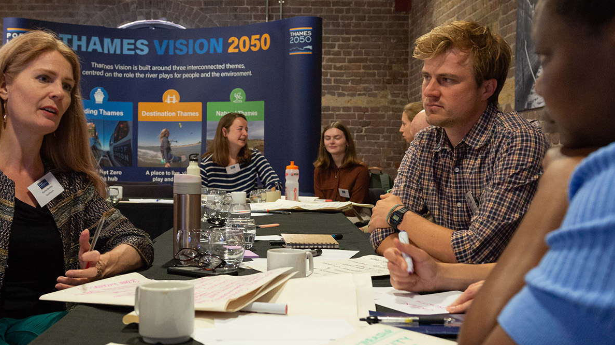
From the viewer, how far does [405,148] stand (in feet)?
26.7

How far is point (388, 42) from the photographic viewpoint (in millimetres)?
8284

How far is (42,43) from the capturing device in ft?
5.80

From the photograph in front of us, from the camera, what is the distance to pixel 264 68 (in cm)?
624

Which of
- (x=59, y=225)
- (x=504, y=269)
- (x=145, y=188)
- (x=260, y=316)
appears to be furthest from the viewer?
(x=145, y=188)

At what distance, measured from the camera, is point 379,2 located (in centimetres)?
829

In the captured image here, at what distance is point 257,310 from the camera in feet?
3.62

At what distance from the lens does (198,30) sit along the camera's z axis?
6434 mm

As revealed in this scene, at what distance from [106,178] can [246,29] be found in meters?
2.24

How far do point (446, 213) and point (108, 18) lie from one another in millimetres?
7180

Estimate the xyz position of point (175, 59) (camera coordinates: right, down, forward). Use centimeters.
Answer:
(-144, -123, 645)

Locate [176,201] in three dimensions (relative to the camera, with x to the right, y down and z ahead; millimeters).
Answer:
(-382, 86, 1733)

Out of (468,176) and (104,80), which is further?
(104,80)

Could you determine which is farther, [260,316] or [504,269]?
[260,316]

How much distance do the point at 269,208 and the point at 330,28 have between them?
5.19 metres

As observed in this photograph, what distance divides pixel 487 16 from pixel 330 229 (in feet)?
12.5

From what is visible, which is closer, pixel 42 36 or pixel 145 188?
pixel 42 36

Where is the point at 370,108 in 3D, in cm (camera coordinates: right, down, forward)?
(84, -87, 829)

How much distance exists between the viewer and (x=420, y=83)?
295 inches

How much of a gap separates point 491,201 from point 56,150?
132 centimetres

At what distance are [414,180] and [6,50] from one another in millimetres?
1354

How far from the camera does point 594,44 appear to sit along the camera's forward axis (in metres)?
0.62

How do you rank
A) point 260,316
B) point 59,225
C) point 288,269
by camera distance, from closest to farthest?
point 260,316 → point 288,269 → point 59,225
